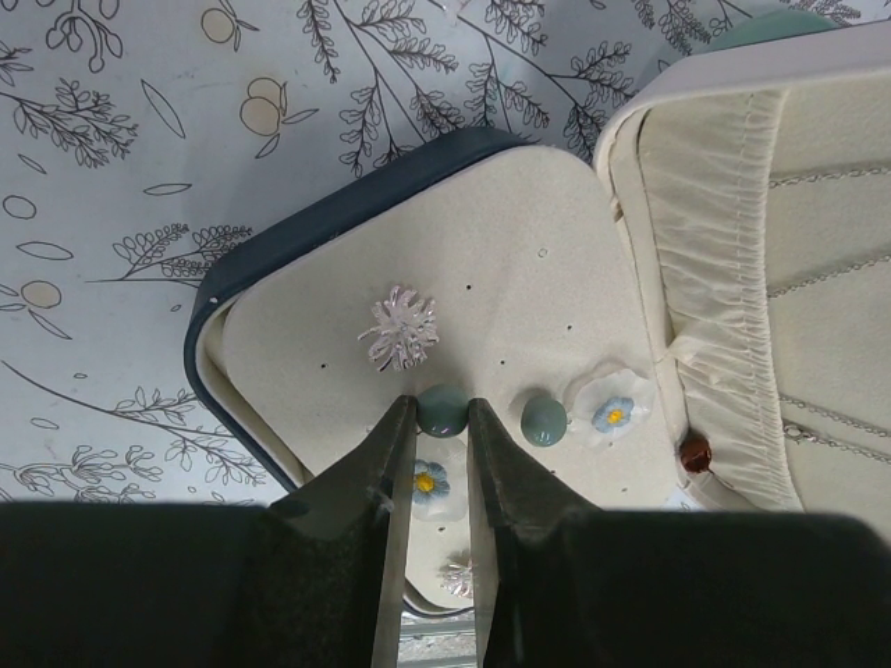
In image coordinates where x increases rightward, what sign, negative or positive, does the horizontal displacement from the snowflake stud @ (407, 326) to the small green round stud @ (543, 423) have?
positive
Would the left arm have the shorter reach to the case @ (738, 181), if arms stood at the photo's left and right edges?
no
Should a person facing the camera turn right to look at the case @ (738, 181)?
no
One person says the small green round stud @ (543, 423) is left of the snowflake stud @ (407, 326) in the camera view; another says right. Which word did the correct person use: right or left?
right
